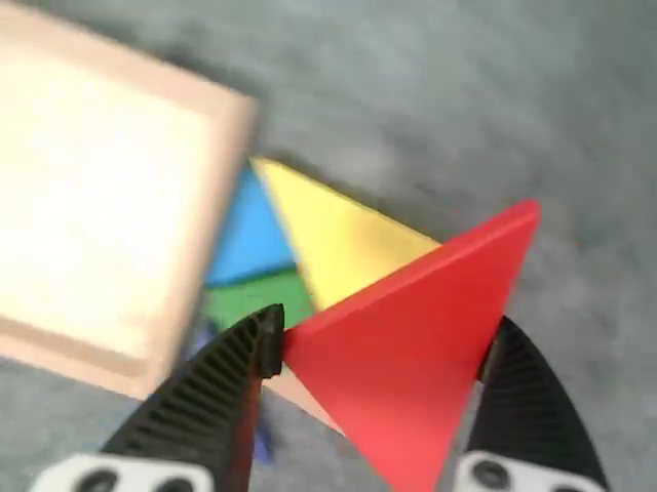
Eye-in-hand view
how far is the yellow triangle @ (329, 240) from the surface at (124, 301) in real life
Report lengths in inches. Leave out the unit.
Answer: 3.2
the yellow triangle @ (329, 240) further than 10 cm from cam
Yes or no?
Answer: Yes
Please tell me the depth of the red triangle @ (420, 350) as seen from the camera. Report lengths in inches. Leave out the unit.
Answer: 4.6
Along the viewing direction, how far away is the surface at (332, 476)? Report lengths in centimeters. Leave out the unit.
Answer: 20.4
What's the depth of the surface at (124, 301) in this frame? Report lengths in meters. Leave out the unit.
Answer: 0.174
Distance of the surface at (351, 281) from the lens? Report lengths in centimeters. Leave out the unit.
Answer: 16.9
